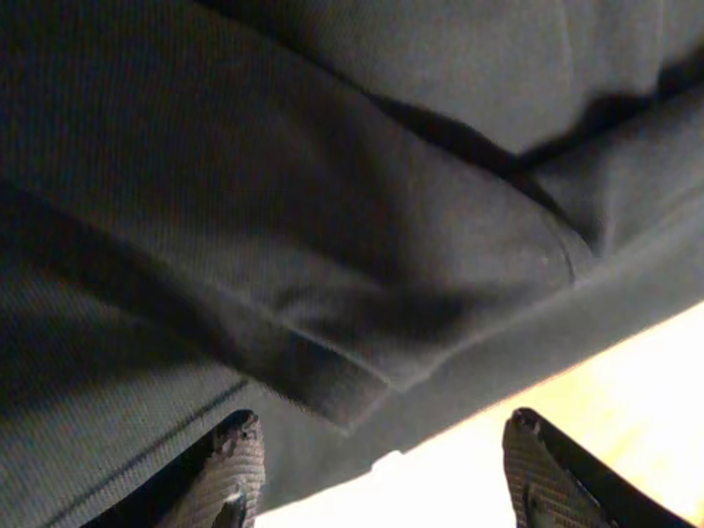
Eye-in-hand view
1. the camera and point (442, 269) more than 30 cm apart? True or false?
False
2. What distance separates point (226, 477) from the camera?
7.7 cm
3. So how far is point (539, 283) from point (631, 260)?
5.6 cm
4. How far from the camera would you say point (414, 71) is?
10.8 cm
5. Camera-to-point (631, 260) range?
16.3 cm
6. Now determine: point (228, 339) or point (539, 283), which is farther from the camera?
Point (539, 283)
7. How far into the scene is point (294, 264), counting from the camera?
10.6 cm
